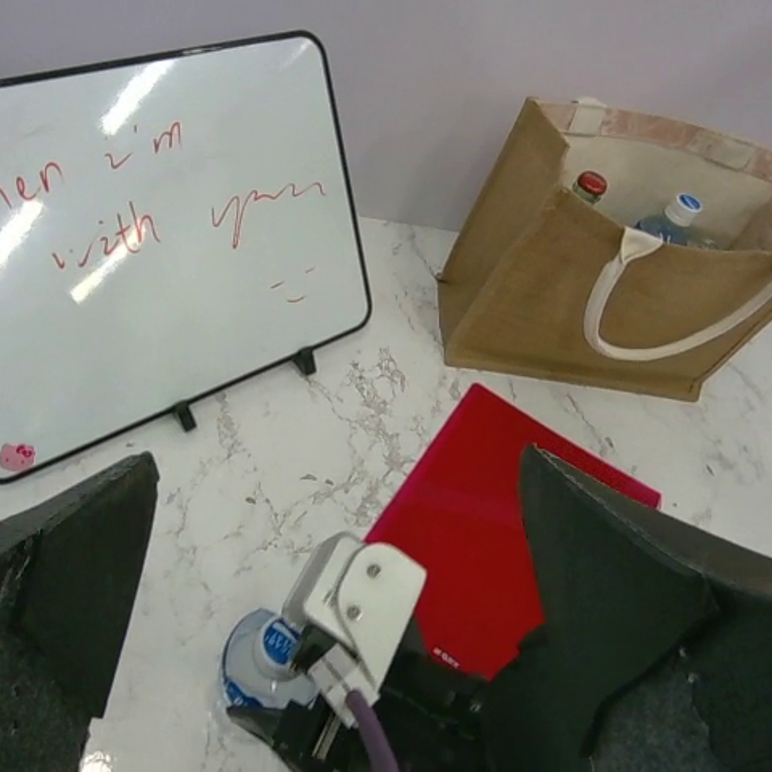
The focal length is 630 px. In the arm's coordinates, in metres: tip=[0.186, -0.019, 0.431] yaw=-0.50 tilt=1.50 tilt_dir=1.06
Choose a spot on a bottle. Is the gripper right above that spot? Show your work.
Bottle: at (256, 663)
Where the gripper would land: (220, 723)
Offset right in the picture ≈ 0.005 m
Offset up in the picture ≈ 0.003 m
Picture right, in the arm's axes = (cos(yaw), sin(yaw)) = (cos(-0.50), sin(-0.50)) = (0.878, -0.479)
Picture up, in the arm's axes = (-sin(yaw), cos(yaw)) = (0.479, 0.878)
Move = offset right * picture right + offset up * picture up = 0.005 * (0.878, -0.479) + 0.003 * (0.479, 0.878) = (0.006, 0.000) m
New position = tip + move = (0.186, -0.019) + (0.006, 0.000) = (0.192, -0.019) m
Length of the move = sqrt(0.006^2 + 0.000^2) = 0.006 m
Lined up (within 0.02 m)? 0.006 < 0.02, so yes
